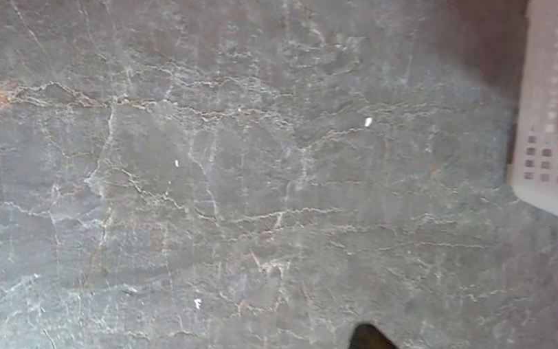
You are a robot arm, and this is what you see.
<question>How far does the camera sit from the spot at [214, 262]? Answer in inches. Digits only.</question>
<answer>11.6</answer>
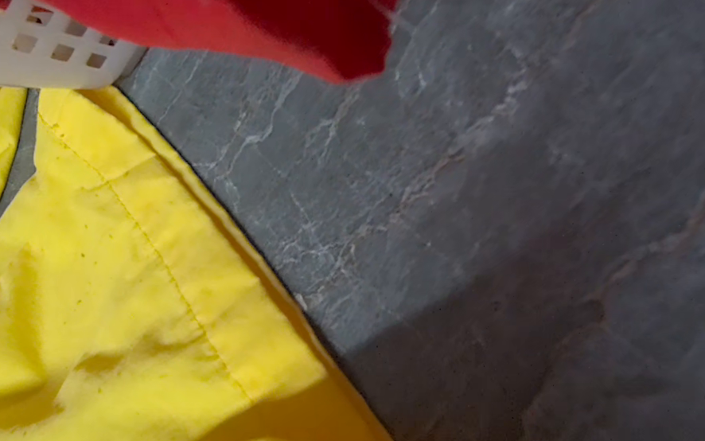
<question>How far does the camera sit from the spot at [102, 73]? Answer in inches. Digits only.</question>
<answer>8.1</answer>
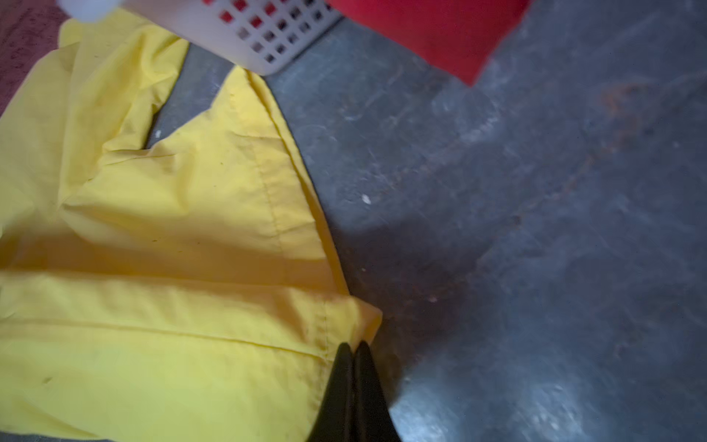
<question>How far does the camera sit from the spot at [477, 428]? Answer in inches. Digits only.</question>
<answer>4.5</answer>
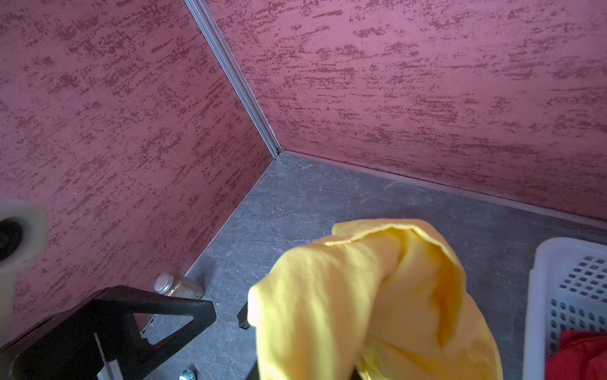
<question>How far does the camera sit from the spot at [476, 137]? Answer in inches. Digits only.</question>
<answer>16.0</answer>
